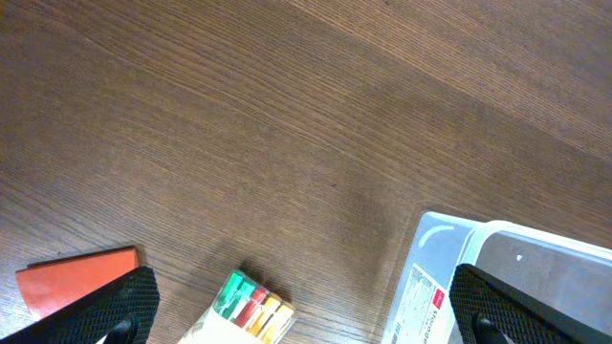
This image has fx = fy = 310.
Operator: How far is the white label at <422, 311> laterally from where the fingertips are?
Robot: Right: 3.5 in
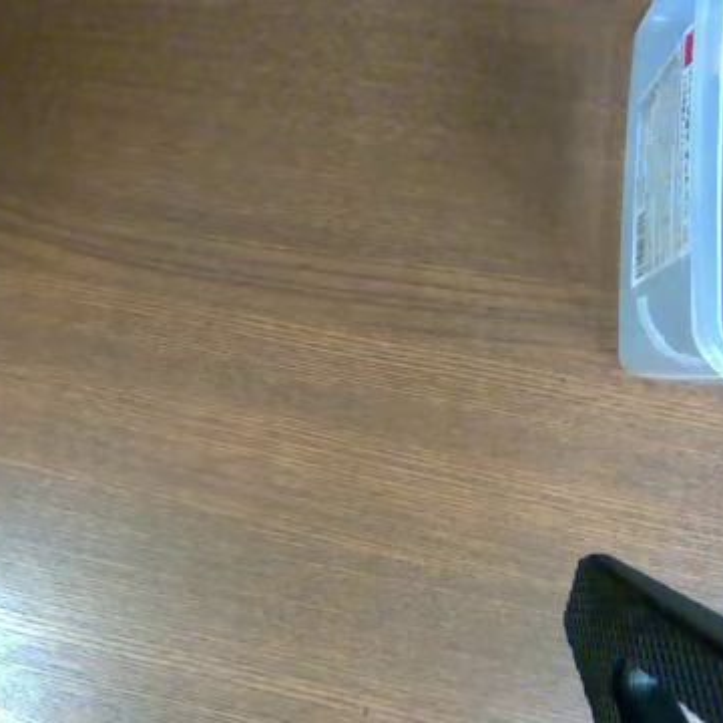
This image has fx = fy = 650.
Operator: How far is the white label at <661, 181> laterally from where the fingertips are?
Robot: Right: 5.6 in
